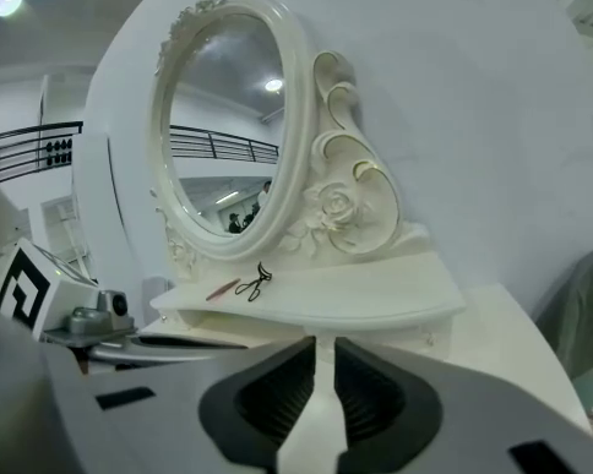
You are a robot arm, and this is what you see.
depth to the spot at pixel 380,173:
22.0 centimeters.
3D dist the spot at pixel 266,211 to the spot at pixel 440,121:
30.8 centimeters.
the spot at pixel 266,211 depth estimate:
31.8 centimeters.
